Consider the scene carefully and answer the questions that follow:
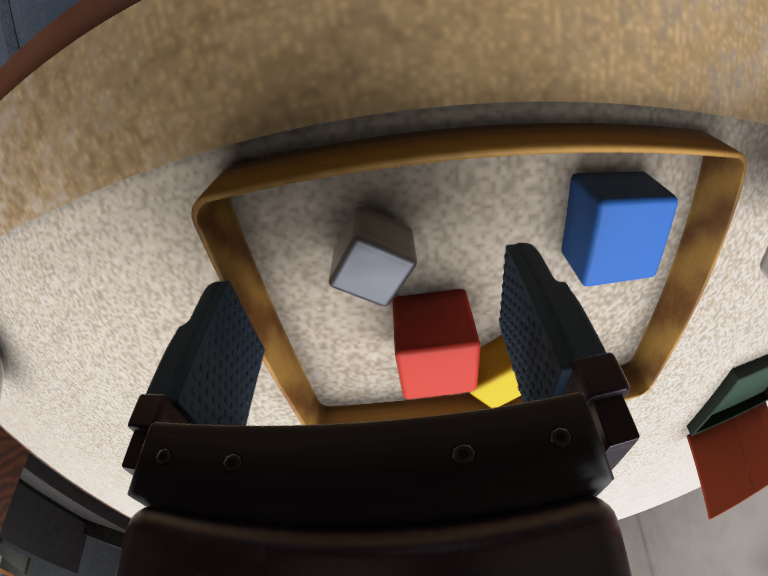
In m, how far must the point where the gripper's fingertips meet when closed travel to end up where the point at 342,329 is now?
0.073

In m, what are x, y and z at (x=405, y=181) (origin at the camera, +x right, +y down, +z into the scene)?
(0.009, -0.043, 0.146)

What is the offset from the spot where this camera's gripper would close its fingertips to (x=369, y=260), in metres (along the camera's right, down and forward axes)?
(-0.001, -0.016, 0.008)

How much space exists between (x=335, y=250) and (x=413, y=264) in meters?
0.038

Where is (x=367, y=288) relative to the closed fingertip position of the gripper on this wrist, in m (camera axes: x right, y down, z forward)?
(-0.002, -0.005, 0.016)

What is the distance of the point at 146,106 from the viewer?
0.374 feet

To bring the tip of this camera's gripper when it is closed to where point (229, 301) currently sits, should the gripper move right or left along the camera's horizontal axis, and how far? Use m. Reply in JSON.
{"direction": "left", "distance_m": 0.049}

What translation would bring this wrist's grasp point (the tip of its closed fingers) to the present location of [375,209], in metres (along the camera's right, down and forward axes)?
(0.001, -0.039, 0.023)

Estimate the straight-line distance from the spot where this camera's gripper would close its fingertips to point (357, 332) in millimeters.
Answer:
73

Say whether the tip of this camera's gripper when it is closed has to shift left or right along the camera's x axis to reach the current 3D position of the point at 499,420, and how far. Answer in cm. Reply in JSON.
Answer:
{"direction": "right", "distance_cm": 2.6}

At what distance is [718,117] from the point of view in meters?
0.115

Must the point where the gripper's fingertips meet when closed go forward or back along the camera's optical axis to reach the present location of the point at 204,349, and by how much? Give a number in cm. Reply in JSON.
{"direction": "back", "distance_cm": 3.1}

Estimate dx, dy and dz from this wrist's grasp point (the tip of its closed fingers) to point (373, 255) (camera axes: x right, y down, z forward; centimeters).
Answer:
(0.1, -1.8, 0.6)

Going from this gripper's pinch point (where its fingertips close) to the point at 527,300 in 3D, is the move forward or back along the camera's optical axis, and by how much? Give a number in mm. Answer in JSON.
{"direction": "back", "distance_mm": 33}

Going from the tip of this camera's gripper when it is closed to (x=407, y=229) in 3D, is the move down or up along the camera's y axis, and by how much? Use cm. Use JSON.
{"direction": "up", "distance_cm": 3.1}

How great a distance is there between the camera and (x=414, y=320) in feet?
0.556

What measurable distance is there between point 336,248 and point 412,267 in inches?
1.46

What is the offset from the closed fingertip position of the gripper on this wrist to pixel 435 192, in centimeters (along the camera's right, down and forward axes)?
(2.6, -4.5, 1.8)

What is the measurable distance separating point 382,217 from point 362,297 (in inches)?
1.36

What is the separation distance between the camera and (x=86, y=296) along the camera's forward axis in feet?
0.597
